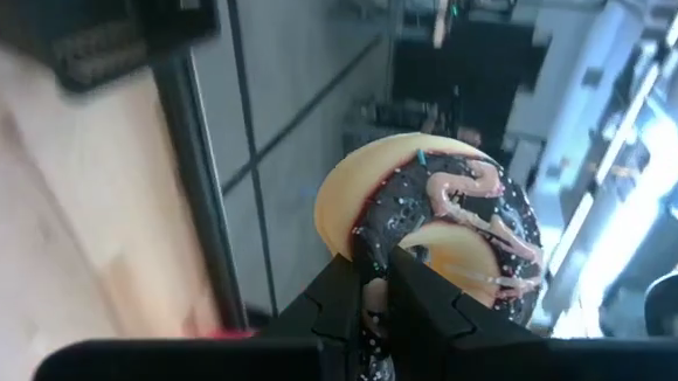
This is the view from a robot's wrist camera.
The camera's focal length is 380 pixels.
Which is farther out, the spot at <486, 29> or the spot at <6, 133>?
The spot at <486, 29>.
I'd like the distance from the camera to the spot at <531, 224>. Answer in inches.
4.5 in.
Now find how far the spot at <70, 289> is from the spot at <486, 29>. Answer in inches.
152.4 in.
